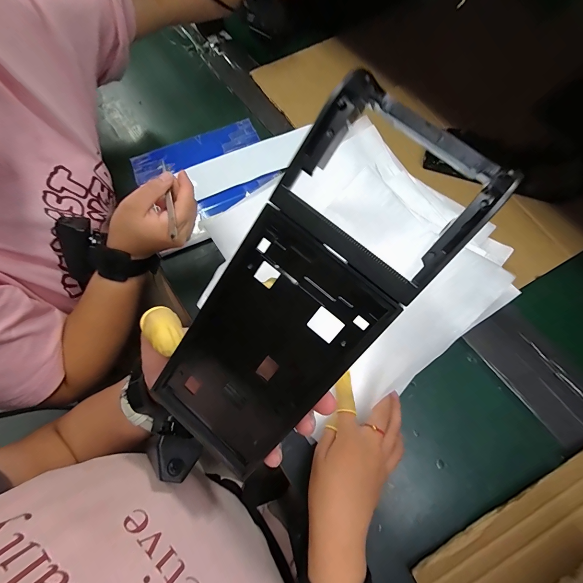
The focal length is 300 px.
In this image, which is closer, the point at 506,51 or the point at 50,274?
the point at 50,274

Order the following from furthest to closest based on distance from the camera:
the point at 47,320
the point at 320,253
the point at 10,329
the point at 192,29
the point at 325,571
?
1. the point at 192,29
2. the point at 47,320
3. the point at 10,329
4. the point at 325,571
5. the point at 320,253

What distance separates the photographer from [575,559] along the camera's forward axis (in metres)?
0.27

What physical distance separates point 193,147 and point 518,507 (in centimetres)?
62.3

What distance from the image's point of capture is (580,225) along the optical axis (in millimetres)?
419

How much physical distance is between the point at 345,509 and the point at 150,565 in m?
0.16

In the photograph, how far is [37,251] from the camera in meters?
0.33

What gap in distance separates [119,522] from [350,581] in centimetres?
18.5

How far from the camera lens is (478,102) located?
2.089 feet

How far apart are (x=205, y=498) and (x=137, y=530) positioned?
69 mm

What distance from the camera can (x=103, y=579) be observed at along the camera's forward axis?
0.543 ft

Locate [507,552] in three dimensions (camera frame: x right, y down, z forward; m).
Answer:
(0.207, 0.250, 0.286)

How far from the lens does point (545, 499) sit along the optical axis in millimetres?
294

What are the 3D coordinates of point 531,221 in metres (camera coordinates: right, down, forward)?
(0.336, -0.098, 0.416)

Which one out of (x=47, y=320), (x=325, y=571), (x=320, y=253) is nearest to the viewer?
(x=320, y=253)

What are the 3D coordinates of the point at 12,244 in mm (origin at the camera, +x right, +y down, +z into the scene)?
(-284, -48, 303)

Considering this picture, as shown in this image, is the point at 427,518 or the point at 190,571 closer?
the point at 190,571

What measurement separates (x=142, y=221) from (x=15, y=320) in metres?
0.16

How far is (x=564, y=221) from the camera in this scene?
0.42 meters

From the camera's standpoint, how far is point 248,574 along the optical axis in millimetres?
216

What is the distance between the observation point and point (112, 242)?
12.83 inches

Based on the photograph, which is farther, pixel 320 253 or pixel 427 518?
pixel 427 518

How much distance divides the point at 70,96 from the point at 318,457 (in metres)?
0.55
